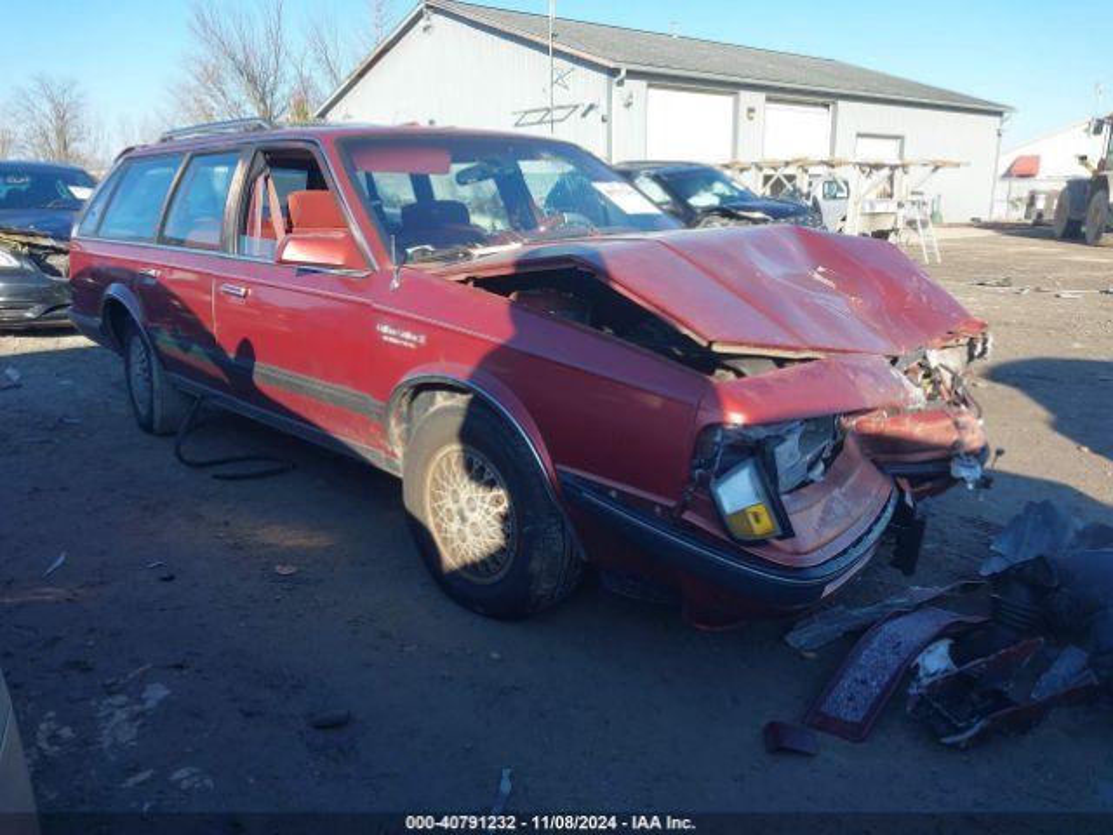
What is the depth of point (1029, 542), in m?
3.23
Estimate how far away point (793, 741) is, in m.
2.54
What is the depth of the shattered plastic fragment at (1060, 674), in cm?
261.5
